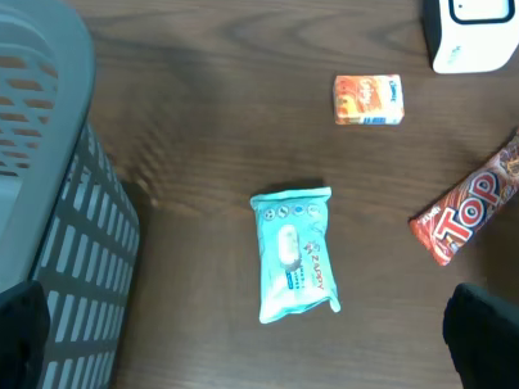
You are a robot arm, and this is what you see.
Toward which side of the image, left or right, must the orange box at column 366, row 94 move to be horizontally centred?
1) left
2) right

1) left

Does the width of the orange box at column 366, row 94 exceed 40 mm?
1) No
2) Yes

2) Yes

